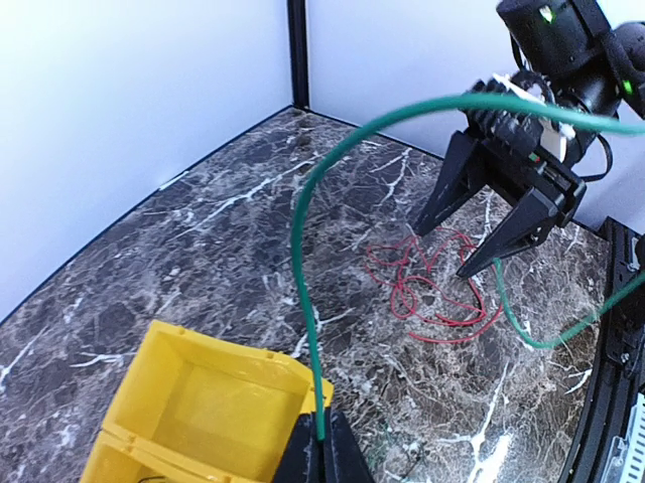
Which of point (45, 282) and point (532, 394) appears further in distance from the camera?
point (45, 282)

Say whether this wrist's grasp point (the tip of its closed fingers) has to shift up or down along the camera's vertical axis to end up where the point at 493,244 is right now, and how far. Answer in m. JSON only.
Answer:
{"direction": "up", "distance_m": 0.053}

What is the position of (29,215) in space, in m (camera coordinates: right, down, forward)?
(-0.430, -0.041, 0.399)

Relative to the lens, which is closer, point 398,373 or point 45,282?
point 398,373

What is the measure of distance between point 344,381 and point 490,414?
16.3 centimetres

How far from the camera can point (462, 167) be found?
0.722 feet

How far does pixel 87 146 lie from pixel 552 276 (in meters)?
0.72

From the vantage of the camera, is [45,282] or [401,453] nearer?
[401,453]

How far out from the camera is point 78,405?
0.31m

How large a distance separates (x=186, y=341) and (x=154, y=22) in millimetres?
478

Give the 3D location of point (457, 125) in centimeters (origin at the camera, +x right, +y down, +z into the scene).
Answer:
(27.2, -22.4, 59.6)

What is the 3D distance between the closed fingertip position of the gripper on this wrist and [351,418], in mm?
254

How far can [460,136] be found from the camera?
22.1 centimetres

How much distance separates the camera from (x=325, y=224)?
1.610 feet

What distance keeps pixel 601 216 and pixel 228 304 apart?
2.190 feet

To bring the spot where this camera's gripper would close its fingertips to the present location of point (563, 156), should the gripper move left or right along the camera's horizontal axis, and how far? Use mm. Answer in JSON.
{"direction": "right", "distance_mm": 164}

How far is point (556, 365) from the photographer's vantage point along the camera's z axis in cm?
32.5

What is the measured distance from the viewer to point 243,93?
2.157 ft

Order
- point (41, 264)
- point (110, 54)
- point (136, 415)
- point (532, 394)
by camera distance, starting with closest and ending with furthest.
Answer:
point (136, 415) → point (532, 394) → point (110, 54) → point (41, 264)

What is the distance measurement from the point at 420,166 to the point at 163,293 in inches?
18.12

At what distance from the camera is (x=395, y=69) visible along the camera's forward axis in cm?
61.5

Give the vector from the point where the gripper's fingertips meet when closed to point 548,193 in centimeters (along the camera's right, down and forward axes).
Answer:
(14.3, -8.4, 8.7)

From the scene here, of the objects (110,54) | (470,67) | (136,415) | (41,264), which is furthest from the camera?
(470,67)

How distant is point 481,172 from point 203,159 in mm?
548

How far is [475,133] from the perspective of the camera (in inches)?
8.76

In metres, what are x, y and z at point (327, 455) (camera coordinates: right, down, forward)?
(0.003, 0.048, 0.068)

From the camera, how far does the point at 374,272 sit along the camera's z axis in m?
0.43
